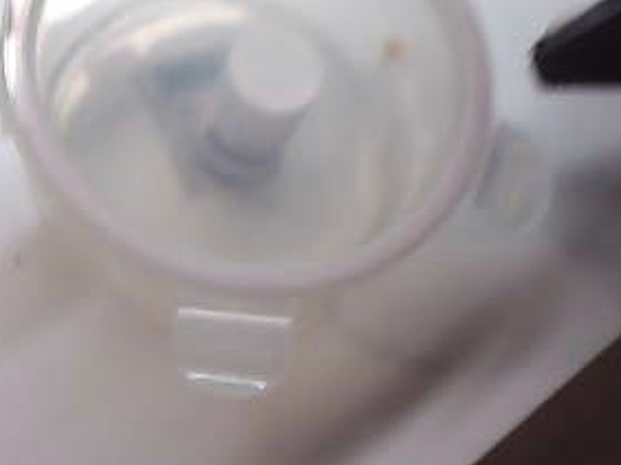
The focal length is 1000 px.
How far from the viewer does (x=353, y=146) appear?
1.315ft

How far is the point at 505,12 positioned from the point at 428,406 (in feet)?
0.58

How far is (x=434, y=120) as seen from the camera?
410 mm

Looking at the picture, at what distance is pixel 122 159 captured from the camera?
37.5cm

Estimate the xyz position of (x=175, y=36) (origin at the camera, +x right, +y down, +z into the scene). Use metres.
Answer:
(-0.055, -0.079, 0.395)

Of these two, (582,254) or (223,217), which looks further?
(582,254)

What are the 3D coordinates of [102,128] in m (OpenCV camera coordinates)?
(-0.079, -0.039, 0.376)

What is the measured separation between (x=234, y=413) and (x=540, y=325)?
4.93 inches

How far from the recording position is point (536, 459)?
117.7 centimetres

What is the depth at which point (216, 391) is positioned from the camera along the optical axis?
35.9 cm

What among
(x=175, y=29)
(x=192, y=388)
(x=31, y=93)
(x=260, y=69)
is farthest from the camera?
(x=175, y=29)

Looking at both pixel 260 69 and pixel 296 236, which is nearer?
pixel 260 69

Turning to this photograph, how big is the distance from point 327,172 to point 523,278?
88 millimetres

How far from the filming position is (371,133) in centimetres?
40.4

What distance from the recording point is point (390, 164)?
40.2cm

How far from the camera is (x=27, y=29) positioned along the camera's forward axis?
29.8cm

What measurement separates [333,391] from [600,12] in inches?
6.34

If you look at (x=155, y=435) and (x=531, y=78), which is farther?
(x=531, y=78)

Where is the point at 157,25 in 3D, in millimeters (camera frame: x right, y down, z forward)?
(-62, -83, 395)

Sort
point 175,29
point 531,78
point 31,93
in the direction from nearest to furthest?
point 31,93
point 175,29
point 531,78

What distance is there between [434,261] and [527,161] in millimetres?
59

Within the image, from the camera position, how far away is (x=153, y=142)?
38.0cm

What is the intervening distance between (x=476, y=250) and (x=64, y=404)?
0.17 m
